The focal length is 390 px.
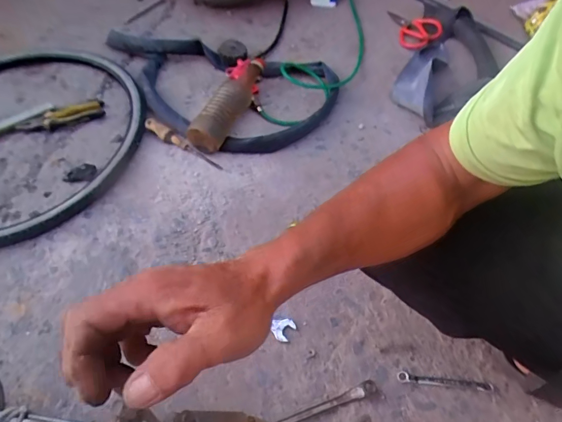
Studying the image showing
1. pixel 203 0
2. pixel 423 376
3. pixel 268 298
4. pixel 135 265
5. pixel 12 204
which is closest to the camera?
pixel 268 298

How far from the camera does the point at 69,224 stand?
782 mm

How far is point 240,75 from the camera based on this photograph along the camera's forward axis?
957 mm

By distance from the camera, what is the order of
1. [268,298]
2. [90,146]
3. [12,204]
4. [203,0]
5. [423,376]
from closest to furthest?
[268,298] → [423,376] → [12,204] → [90,146] → [203,0]

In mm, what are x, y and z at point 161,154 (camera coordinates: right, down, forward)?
(-271, -127, 886)

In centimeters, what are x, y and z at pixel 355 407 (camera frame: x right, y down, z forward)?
(11.0, 29.1, 58.3)

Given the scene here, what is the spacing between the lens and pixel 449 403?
1.913 ft

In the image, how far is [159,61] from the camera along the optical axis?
1.02 meters

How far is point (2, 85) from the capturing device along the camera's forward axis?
100.7 centimetres

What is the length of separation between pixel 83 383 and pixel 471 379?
23.05 inches

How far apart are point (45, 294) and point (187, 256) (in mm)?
260

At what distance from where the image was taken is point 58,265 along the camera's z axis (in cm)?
73.9

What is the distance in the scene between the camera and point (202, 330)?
21.7 cm

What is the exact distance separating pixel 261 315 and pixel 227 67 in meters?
0.91

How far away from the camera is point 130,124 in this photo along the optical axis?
92.4 cm

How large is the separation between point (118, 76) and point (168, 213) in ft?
1.52

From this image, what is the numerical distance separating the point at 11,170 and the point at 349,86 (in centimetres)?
79.8

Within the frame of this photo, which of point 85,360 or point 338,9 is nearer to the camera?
point 85,360

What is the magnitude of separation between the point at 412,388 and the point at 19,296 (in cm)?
69.5

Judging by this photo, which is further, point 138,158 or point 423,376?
point 138,158

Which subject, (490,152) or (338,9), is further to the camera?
(338,9)

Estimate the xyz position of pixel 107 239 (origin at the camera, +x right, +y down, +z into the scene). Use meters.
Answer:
(-0.338, 0.056, 0.763)

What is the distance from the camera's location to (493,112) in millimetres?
306
